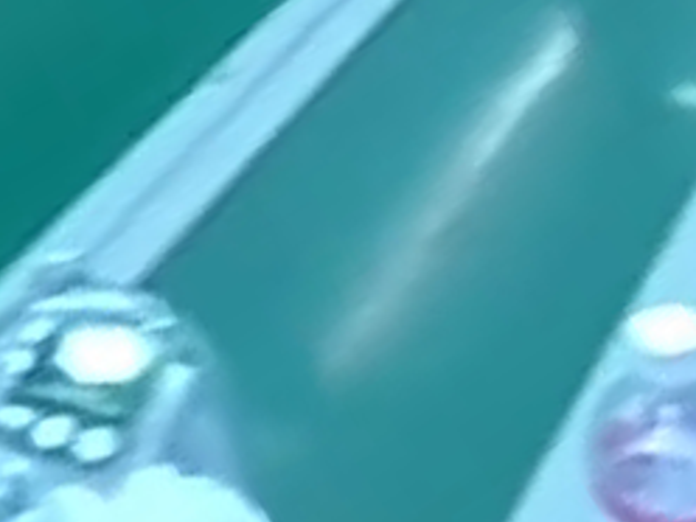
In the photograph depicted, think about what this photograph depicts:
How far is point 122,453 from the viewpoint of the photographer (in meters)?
0.837

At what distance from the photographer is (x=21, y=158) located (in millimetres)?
2057

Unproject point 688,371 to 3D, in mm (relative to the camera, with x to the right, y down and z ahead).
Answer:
(134, 43, 771)

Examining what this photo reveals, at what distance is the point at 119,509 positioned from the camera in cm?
95.7

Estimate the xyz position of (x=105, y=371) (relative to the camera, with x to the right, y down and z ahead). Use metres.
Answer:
(-0.102, 0.047, 0.850)

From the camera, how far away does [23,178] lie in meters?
2.063

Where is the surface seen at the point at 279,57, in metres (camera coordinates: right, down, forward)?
(-0.048, -0.144, 1.439)

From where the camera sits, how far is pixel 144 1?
2183 mm

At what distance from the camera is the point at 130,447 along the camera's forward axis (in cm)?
84.0

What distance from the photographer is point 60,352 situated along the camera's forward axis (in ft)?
2.835

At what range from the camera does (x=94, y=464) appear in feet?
2.733

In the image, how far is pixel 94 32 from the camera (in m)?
2.163
